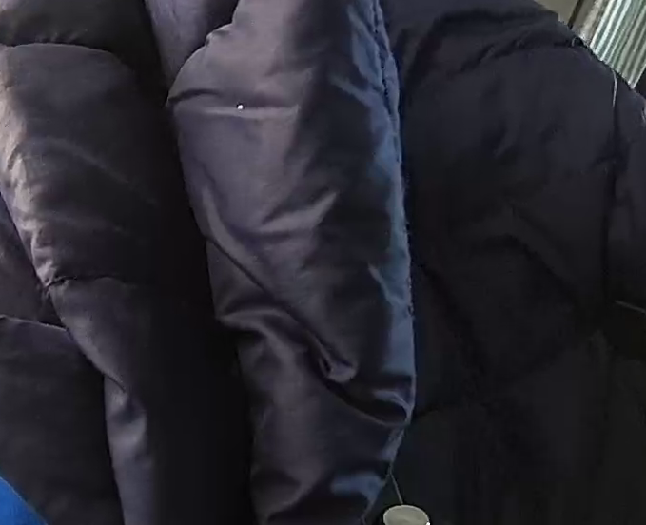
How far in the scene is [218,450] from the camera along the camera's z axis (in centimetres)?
7.7

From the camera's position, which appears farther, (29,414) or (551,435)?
(551,435)

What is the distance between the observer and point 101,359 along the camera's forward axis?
0.233 ft

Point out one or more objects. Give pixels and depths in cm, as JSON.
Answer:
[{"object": "dark padded jacket", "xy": [272, 229], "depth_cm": 8.1}]

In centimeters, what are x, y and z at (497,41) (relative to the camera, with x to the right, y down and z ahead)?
(6.6, -8.0, 19.9)

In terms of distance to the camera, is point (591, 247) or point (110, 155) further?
point (591, 247)

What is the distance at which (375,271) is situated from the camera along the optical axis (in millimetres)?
80

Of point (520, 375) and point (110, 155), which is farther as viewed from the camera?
point (520, 375)

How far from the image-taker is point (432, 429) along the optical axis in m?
0.176

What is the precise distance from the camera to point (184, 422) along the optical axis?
0.242 ft

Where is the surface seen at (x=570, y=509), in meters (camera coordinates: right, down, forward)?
(0.083, 0.080, 0.169)

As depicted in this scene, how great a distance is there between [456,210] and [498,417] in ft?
0.233

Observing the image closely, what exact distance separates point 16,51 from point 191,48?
3.1 centimetres

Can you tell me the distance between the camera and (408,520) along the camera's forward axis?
0.084 meters

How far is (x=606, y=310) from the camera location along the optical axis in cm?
20.4

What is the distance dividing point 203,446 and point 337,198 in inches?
1.51

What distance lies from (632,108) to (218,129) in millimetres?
182

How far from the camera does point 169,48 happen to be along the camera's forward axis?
9.7 cm
